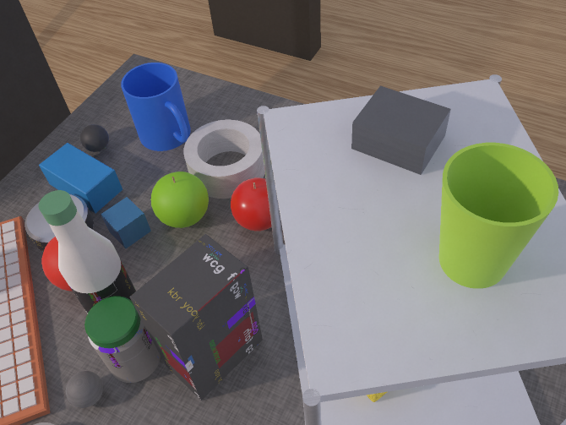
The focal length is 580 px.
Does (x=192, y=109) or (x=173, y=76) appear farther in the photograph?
(x=192, y=109)

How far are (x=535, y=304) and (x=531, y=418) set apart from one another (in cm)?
24.3

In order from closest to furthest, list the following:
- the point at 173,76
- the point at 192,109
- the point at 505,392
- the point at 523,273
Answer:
the point at 523,273 → the point at 505,392 → the point at 173,76 → the point at 192,109

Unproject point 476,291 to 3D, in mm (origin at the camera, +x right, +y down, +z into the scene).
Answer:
(148, 61, 444)

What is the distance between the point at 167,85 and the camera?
910mm

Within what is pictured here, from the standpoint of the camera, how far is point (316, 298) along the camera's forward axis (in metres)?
0.449

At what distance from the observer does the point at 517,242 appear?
38.7 centimetres

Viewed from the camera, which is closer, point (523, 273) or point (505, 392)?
point (523, 273)

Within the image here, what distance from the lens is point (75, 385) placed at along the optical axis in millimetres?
639

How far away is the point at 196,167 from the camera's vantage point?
2.692 feet

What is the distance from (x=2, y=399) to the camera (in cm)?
65.8

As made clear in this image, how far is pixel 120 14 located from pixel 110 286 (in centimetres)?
189.5

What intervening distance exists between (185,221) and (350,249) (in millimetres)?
356

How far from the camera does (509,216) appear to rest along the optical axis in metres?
0.441

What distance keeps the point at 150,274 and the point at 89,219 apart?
12.4 centimetres

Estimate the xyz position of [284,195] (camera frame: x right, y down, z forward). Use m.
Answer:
(0.001, -0.015, 0.516)

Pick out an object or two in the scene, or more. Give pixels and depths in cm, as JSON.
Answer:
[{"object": "jar", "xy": [122, 339], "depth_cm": 60.1}, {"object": "block", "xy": [400, 129], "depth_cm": 51.1}]

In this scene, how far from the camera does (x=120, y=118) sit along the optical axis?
967mm
